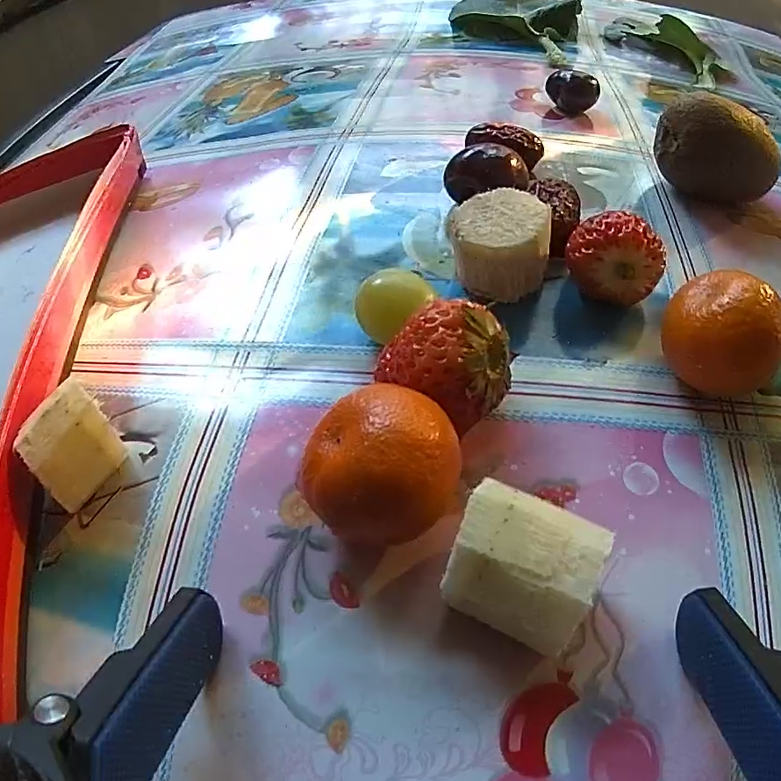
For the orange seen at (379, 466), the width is 3.2 cm.
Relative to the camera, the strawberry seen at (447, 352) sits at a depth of 11.5 cm.
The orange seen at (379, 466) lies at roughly 10.0 cm from the camera.
